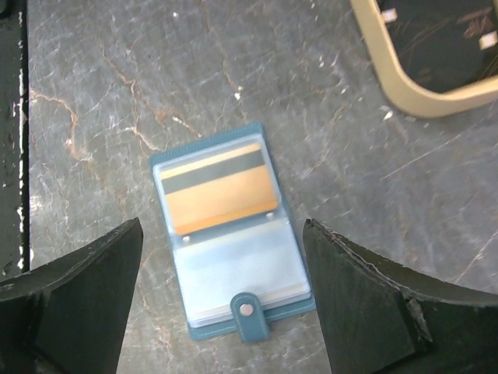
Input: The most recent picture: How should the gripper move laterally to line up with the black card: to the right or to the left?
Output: right
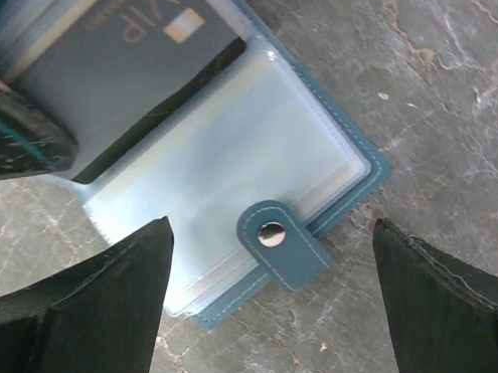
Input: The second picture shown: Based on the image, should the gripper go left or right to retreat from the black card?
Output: right
